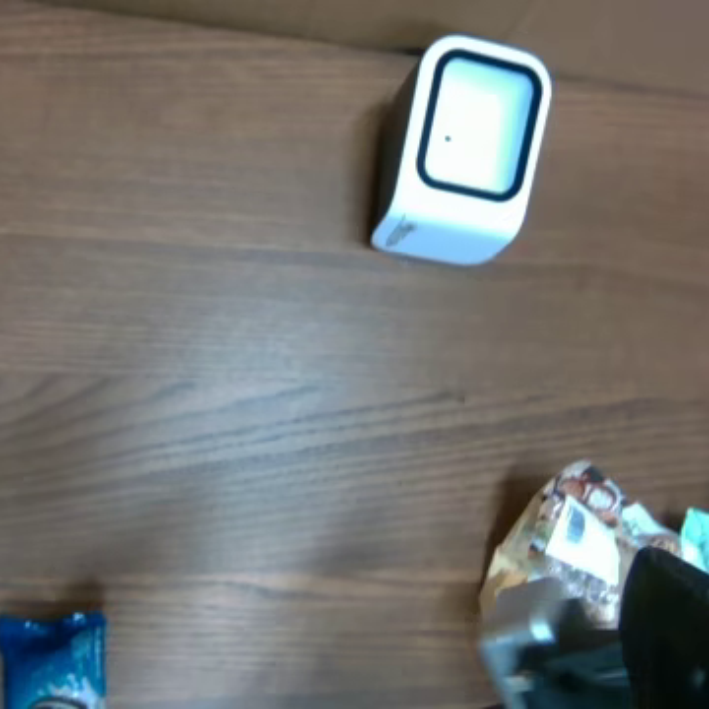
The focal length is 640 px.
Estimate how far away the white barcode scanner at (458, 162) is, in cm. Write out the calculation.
Physical size: about 14.0 cm
Endpoints: (439, 261), (483, 39)
Size in pixels = sqrt((483 - 439)^2 + (261 - 39)^2) = 226 px
Distance = focal length * physical size / size in pixels = 640 * 14.0 / 226 = 39.6 cm
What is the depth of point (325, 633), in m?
0.403
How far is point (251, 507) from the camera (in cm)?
40.6
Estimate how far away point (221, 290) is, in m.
0.426
